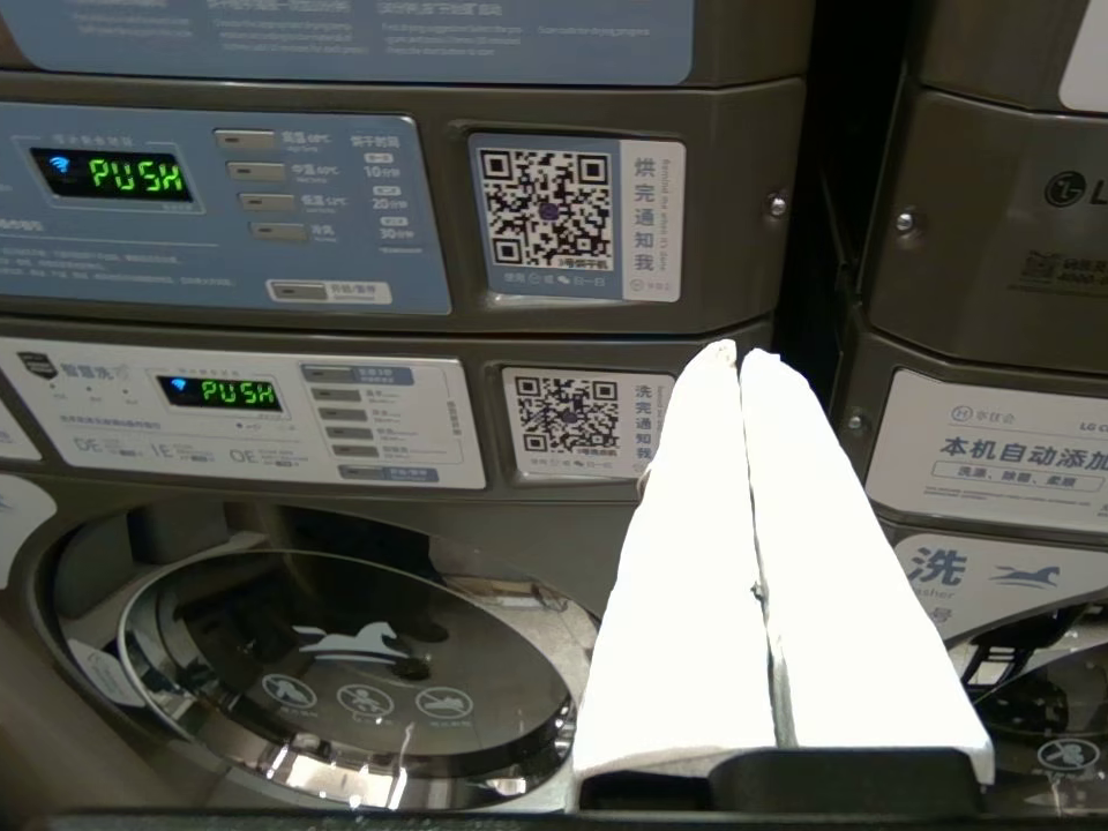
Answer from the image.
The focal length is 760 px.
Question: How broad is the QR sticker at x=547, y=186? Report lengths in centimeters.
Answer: 6.1 centimeters

